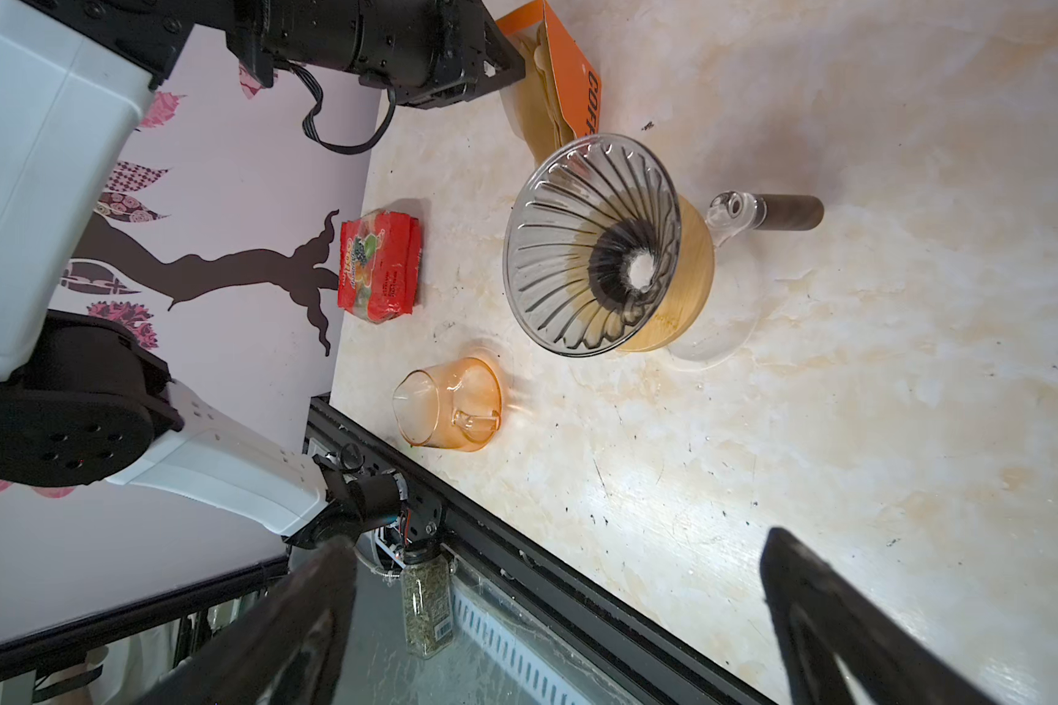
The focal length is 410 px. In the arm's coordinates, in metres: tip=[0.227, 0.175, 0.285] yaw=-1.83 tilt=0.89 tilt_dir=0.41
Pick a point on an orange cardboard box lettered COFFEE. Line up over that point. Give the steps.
Orange cardboard box lettered COFFEE: pixel (555, 101)
Going straight down, the gripper lands at: (773, 448)
Gap right in the image: about -0.137 m
Gap up in the image: about 0.281 m
Image right, in the arm's axes = (cos(yaw), sin(yaw)) = (cos(-1.83), sin(-1.83)) = (-0.256, -0.967)
Image up, in the arm's axes = (-sin(yaw), cos(yaw)) = (0.967, -0.256)
Move = gap right * image right + gap up * image up = -0.137 * (-0.256, -0.967) + 0.281 * (0.967, -0.256) = (0.307, 0.061) m
Goal = tip + move = (0.227, 0.175) + (0.307, 0.061) = (0.534, 0.236) m
Distance to move = sqrt(0.307^2 + 0.061^2) = 0.313 m
Lined up to begin with (within 0.02 m)? 0.313 >= 0.02, so no
